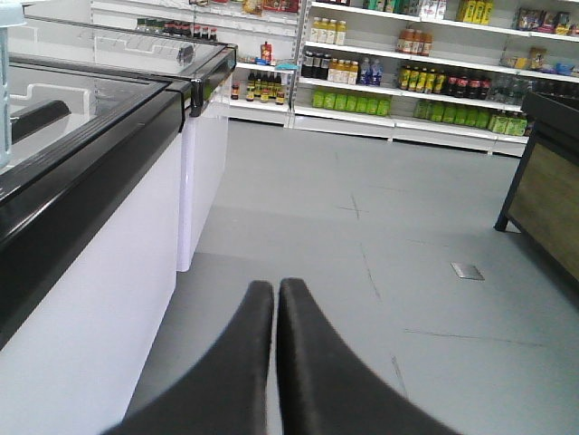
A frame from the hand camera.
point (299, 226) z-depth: 7 ft
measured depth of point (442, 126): 13 ft
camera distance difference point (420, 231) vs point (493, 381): 3 ft
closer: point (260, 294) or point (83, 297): Point (260, 294)
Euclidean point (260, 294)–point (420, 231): 8 ft
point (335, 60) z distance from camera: 12 ft
